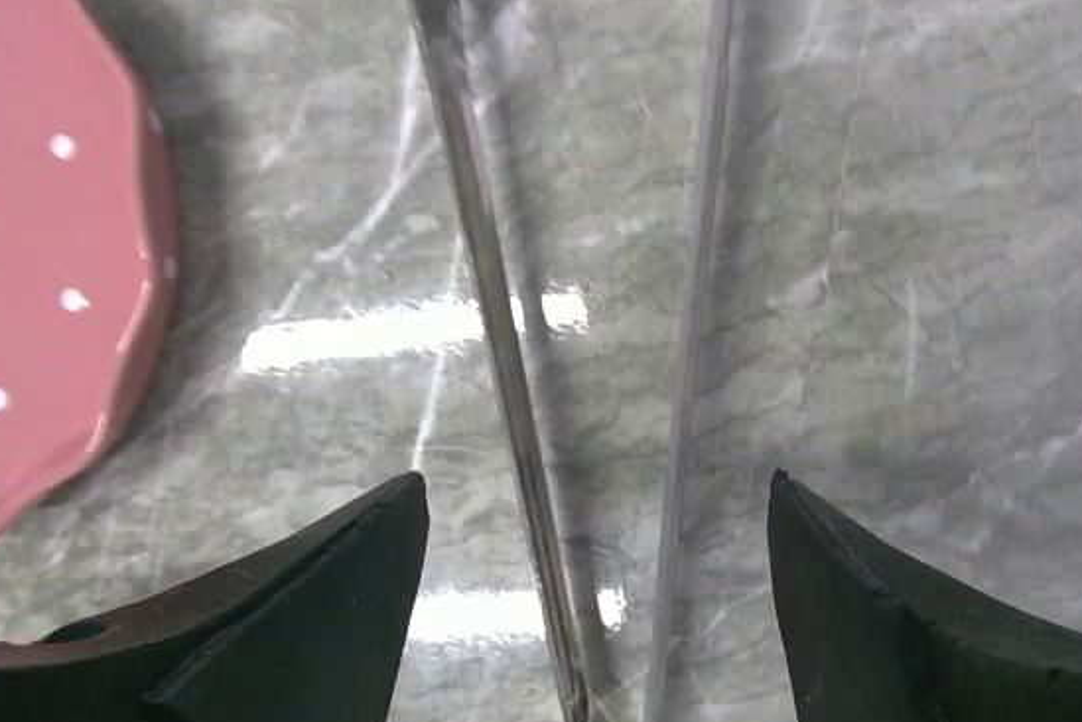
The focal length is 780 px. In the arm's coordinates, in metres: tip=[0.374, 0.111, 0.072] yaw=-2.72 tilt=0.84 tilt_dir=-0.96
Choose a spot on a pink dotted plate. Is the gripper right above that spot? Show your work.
Pink dotted plate: pixel (73, 176)
Spot straight below the gripper: (647, 456)
Offset right in the picture ≈ -0.165 m
Offset up in the picture ≈ 0.079 m
Picture right, in the arm's axes = (cos(yaw), sin(yaw)) = (cos(-2.72), sin(-2.72)) = (-0.912, -0.409)
Picture up, in the arm's axes = (-sin(yaw), cos(yaw)) = (0.409, -0.912)
Move = offset right × picture right + offset up × picture up = -0.165 × (-0.912, -0.409) + 0.079 × (0.409, -0.912) = (0.183, -0.005) m
Goal = tip + move = (0.374, 0.111) + (0.183, -0.005) = (0.557, 0.106) m
Length of the move = √(0.183² + (-0.005)²) = 0.183 m
Lined up (within 0.02 m)? 0.183 ≥ 0.02, so no
